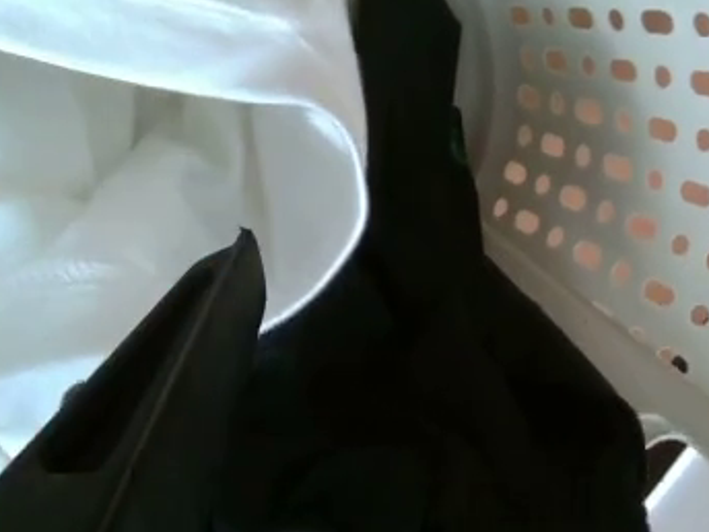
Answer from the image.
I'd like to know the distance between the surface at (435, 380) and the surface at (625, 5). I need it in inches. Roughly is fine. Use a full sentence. A string stretched from the surface at (435, 380) to the surface at (625, 5) would measure 11 in.
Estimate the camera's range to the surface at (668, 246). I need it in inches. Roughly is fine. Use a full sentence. The z-distance from the camera to the surface at (668, 246) is 16 in.
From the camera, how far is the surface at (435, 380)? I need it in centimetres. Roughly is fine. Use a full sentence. In this image, the depth of the surface at (435, 380) is roughly 30 cm.
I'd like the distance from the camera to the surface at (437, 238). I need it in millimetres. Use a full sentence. From where the picture was taken, the surface at (437, 238) is about 384 mm away.
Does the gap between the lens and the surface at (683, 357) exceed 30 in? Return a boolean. False
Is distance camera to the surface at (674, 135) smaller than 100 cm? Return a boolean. True
